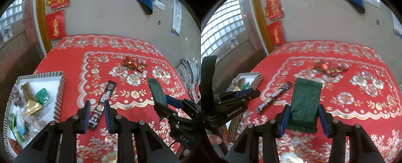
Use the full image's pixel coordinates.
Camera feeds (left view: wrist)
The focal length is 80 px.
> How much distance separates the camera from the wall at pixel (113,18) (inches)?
17.6 inches.
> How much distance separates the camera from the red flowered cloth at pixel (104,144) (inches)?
5.2 inches.
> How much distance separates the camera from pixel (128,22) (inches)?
18.2 inches.
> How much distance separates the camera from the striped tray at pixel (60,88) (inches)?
7.3 inches.
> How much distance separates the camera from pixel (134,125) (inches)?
2.5 inches.
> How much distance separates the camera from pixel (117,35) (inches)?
22.1 inches.
